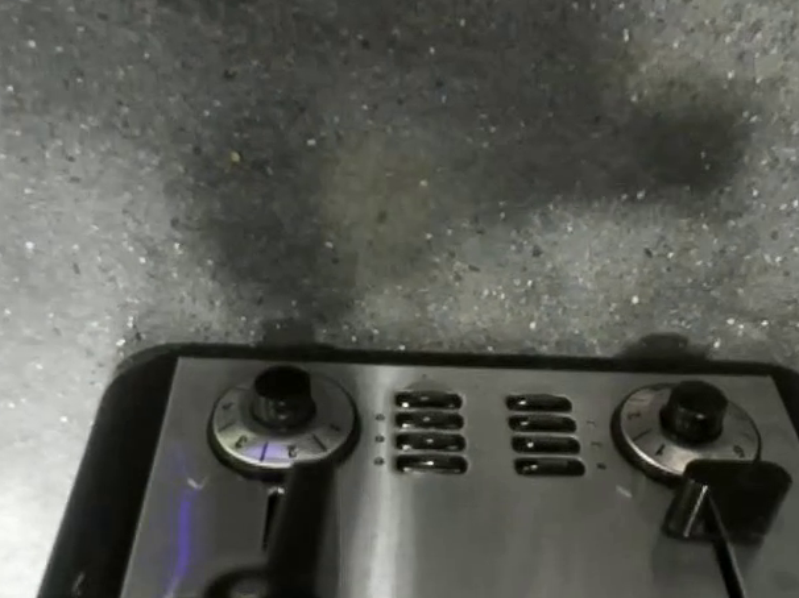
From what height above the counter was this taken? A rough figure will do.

about 28cm

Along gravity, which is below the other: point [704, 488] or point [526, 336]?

point [526, 336]

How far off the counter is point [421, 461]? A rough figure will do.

about 6cm

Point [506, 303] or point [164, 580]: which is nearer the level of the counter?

point [506, 303]

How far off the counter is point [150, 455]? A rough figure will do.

about 6cm

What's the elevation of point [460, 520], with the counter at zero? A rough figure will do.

about 9cm

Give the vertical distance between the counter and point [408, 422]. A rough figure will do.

about 4cm

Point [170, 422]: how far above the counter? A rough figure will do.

about 5cm

